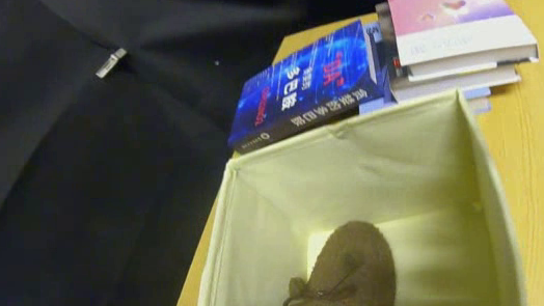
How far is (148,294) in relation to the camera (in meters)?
0.791

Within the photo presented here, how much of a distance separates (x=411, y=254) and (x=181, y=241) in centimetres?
73.2

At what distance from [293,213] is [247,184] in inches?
2.87

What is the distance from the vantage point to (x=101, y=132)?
81.2cm

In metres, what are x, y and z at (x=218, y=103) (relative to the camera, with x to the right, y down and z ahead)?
(-0.162, -0.178, 1.027)

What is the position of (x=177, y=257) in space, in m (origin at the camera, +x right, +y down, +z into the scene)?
(-0.267, 0.325, 0.875)

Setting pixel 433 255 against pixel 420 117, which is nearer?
pixel 420 117

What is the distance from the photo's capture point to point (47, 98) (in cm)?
72.0

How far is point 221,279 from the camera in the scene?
0.776 ft

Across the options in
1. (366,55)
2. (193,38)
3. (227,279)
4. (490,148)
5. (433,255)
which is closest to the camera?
(227,279)

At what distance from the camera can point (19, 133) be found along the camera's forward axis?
651 millimetres

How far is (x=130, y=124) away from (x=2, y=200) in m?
0.411

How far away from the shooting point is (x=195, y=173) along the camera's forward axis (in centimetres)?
98.0

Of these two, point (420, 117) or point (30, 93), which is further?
point (30, 93)

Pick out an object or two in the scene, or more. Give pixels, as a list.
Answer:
- open storage box (502,252)

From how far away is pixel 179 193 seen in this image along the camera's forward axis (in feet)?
3.051

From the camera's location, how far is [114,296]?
2.381 ft

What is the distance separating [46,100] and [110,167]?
0.272m
